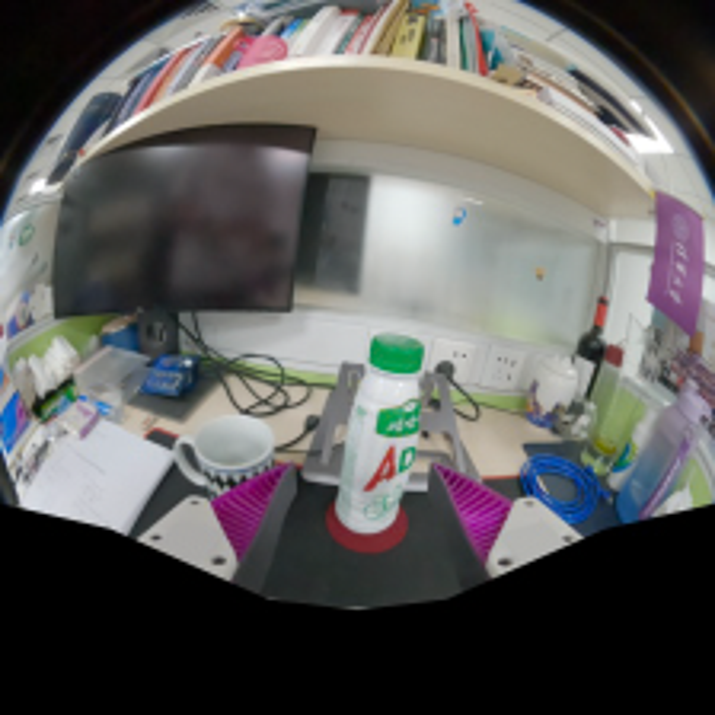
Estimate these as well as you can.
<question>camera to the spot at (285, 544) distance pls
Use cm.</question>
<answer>21.9 centimetres</answer>
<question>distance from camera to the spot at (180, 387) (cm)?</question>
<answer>39.5 centimetres</answer>
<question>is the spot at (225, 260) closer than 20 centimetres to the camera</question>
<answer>nope</answer>
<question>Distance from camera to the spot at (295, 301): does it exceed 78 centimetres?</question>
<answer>nope</answer>
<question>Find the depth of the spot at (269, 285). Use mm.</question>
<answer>422 millimetres</answer>
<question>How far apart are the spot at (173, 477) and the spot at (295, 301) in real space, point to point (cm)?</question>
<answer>37.4 centimetres</answer>
